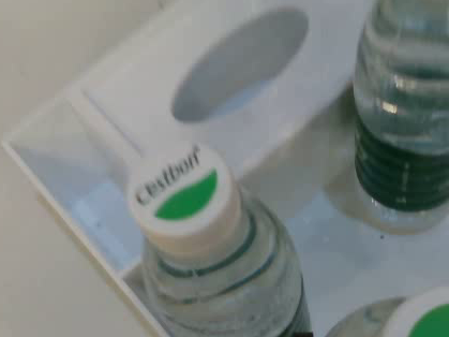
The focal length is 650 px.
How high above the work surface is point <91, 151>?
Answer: 3.6 cm
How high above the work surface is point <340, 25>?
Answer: 8.1 cm
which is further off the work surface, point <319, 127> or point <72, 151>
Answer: Point <319, 127>
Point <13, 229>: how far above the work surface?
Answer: 0.0 cm
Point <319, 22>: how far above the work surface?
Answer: 8.2 cm
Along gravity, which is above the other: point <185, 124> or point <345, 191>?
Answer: Point <185, 124>
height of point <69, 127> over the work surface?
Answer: 6.4 cm
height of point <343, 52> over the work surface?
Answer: 8.2 cm
